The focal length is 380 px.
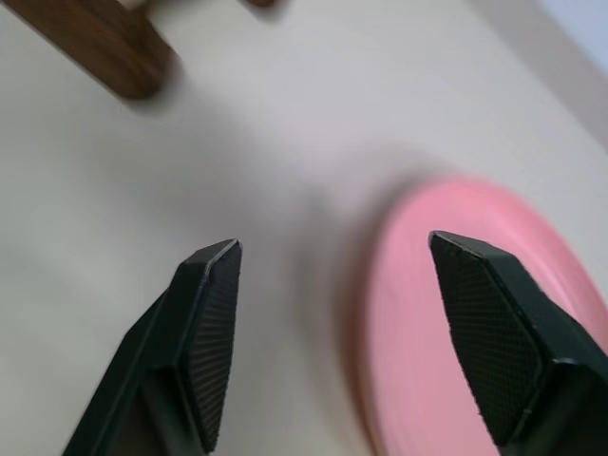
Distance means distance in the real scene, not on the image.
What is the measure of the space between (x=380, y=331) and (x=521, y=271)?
90 millimetres

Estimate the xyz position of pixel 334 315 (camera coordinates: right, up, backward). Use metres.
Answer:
(0.014, -0.035, -0.152)

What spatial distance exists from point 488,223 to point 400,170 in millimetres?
71

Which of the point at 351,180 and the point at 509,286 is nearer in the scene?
the point at 509,286

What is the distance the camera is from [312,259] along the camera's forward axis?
0.516 ft

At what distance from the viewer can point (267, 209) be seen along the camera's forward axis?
0.516ft

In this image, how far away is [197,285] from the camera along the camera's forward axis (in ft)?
0.235

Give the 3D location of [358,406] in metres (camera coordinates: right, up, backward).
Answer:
(0.022, -0.067, -0.141)

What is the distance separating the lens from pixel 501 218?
0.236m

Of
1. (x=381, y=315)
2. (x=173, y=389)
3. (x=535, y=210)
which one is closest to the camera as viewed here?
(x=173, y=389)

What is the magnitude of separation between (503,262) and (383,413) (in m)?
0.094

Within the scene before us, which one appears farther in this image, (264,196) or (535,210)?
(535,210)

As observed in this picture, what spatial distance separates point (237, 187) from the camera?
0.153 metres

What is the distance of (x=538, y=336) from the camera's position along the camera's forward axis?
6.0 centimetres

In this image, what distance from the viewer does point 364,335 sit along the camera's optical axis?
15.2 cm

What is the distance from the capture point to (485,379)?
0.074 metres

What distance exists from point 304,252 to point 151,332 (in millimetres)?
97

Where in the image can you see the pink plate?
(418, 285)
